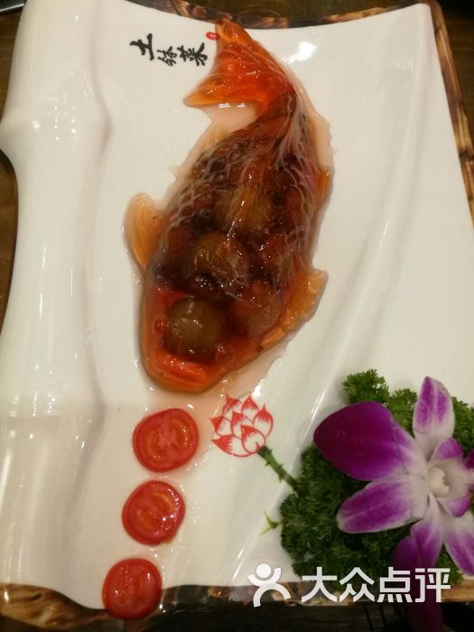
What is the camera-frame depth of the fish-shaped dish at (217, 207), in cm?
24.2
